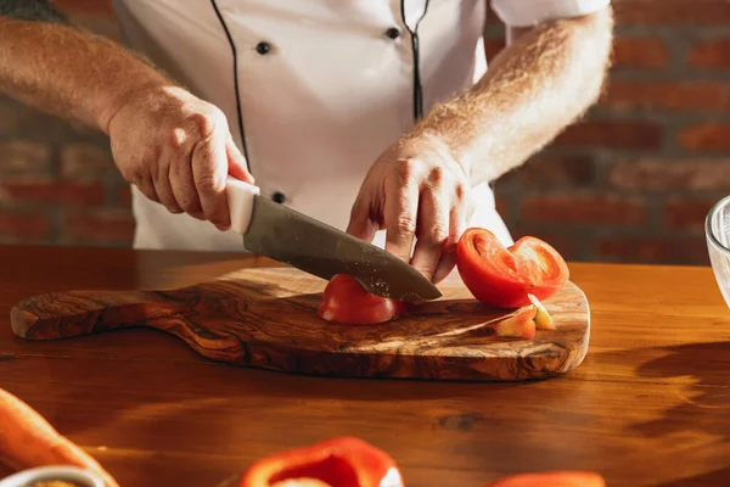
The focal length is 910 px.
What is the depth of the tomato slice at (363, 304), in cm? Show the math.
Opposite edges: (328, 282), (396, 317)
Real size ≈ 8.5 cm
Apparent size = √((396 − 328)² + (317 − 282)²) = 76 px
Distance from the camera = focal length × real size ÷ apparent size = 910 × 8.5 ÷ 76 = 101.8 cm
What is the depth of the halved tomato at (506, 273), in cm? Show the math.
Opposite edges: (456, 257), (569, 276)
Real size ≈ 13.5 cm
Apparent size = √((569 − 456)² + (276 − 257)²) = 115 px
Distance from the camera = focal length × real size ÷ apparent size = 910 × 13.5 ÷ 115 = 106.8 cm
